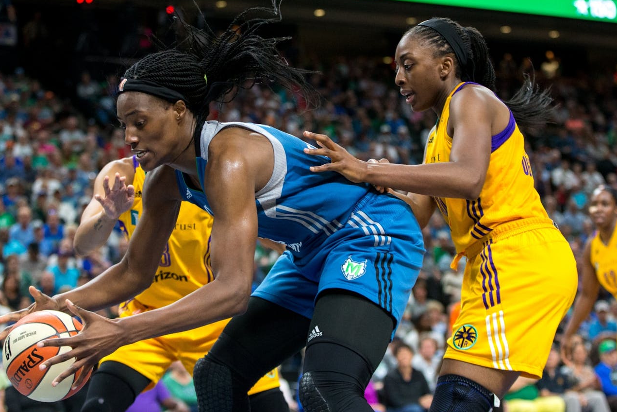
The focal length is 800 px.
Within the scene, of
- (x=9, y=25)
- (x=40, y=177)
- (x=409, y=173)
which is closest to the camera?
(x=409, y=173)

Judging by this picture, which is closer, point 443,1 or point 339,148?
point 339,148

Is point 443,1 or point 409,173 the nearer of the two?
point 409,173

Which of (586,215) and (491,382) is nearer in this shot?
(491,382)

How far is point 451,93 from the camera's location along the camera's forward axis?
3596mm

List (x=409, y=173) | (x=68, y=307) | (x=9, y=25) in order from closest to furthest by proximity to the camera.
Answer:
(x=68, y=307) < (x=409, y=173) < (x=9, y=25)

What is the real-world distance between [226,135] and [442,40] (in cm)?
115

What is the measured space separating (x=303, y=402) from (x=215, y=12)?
51.7 ft

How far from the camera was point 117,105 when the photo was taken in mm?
3027

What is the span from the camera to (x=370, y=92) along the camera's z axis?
740 inches

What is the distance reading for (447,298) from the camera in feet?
37.4

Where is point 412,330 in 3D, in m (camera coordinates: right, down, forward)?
(1.32, 1.58, 10.12)

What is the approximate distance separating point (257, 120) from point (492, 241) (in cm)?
1168

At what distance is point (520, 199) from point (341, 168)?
2.78ft

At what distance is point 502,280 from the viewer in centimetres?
334

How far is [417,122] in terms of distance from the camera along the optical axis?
1808cm

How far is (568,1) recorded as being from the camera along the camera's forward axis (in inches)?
719

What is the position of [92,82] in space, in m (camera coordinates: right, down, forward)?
(-4.04, -2.32, 15.01)

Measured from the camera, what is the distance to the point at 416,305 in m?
11.0

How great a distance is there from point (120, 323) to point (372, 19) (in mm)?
17475

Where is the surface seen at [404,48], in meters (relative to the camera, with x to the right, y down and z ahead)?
(0.43, -0.70, 3.57)

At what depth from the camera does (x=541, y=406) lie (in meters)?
9.04

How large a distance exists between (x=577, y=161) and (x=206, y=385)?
1689 cm
